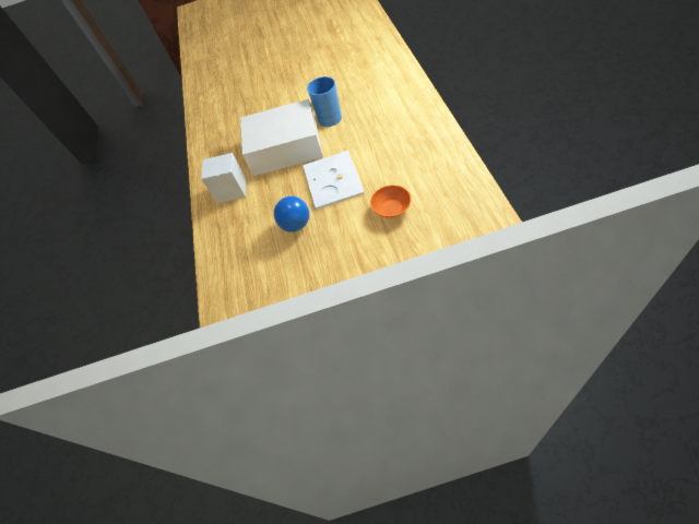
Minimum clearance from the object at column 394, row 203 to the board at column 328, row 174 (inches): 1.4
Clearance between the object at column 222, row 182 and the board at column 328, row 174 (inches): 5.5
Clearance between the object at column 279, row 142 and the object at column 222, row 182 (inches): 0.7
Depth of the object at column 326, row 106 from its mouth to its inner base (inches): 3.6
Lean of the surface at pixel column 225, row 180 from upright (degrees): 0
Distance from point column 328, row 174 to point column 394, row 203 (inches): 6.9
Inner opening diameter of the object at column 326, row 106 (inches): 2.4
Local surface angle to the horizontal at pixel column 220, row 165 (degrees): 0
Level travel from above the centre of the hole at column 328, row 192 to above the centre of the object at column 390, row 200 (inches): 5.7
